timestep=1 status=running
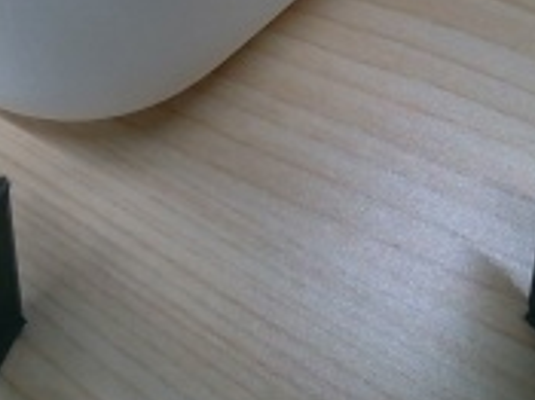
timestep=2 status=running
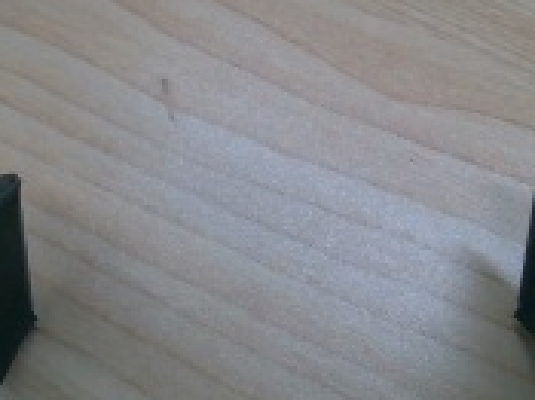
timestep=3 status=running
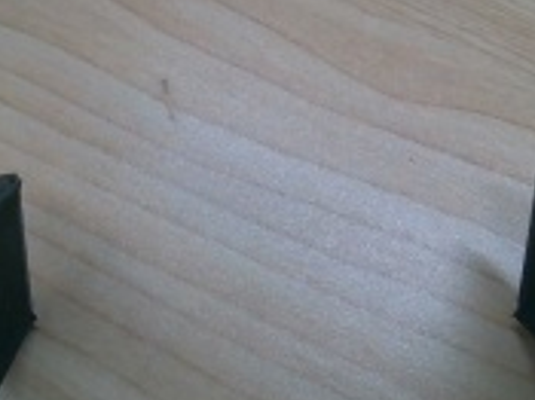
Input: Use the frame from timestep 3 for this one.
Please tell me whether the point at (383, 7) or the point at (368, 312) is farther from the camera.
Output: The point at (383, 7).
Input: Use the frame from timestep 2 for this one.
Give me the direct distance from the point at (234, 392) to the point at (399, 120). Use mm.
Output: 58 mm.
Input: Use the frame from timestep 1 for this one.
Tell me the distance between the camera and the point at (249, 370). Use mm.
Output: 104 mm.
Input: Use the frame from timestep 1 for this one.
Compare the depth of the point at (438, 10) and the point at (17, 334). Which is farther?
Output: The point at (438, 10).
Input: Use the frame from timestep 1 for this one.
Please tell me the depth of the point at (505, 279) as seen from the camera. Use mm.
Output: 113 mm.
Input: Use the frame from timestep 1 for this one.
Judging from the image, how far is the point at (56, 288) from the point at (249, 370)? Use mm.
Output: 34 mm.
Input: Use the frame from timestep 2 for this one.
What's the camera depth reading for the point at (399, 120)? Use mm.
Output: 125 mm.
